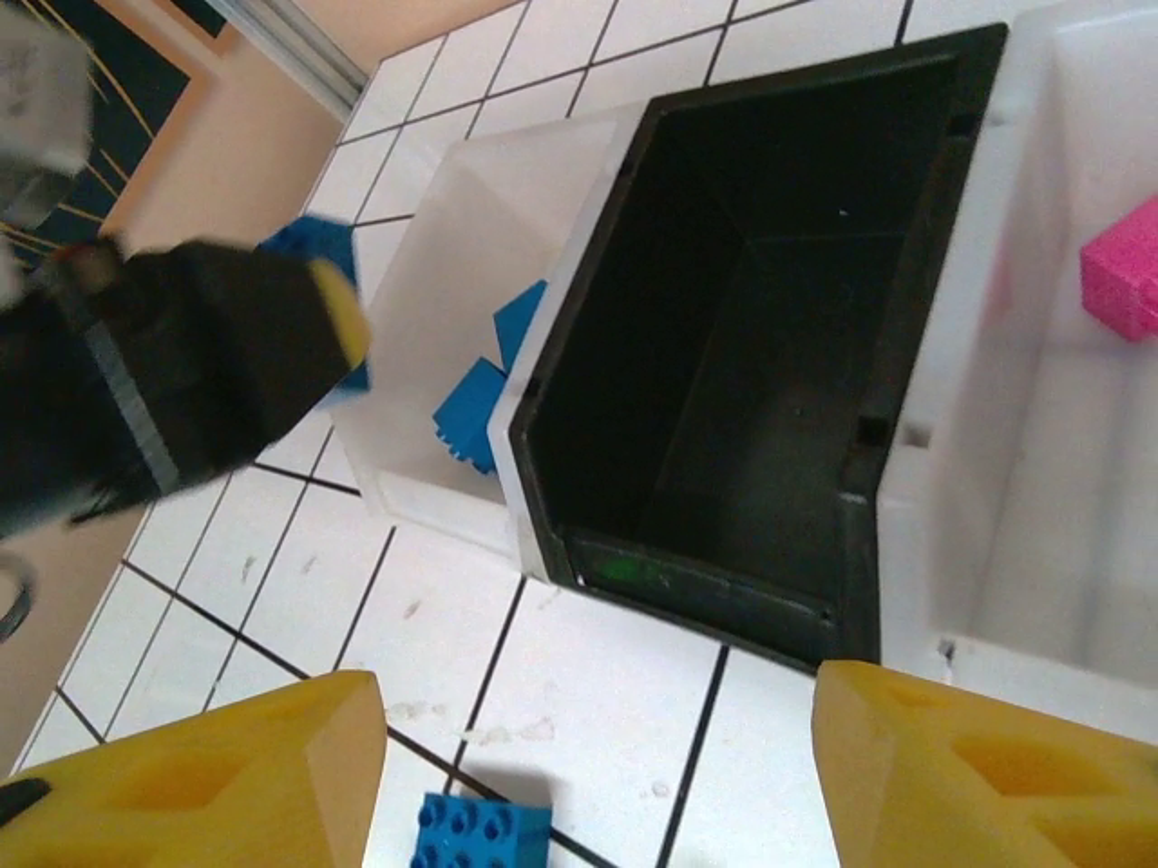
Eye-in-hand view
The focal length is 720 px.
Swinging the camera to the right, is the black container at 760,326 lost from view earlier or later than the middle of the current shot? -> later
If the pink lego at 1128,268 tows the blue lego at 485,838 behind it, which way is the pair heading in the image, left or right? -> right
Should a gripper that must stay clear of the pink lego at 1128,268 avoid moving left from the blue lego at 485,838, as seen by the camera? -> no
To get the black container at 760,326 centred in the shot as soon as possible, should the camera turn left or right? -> right
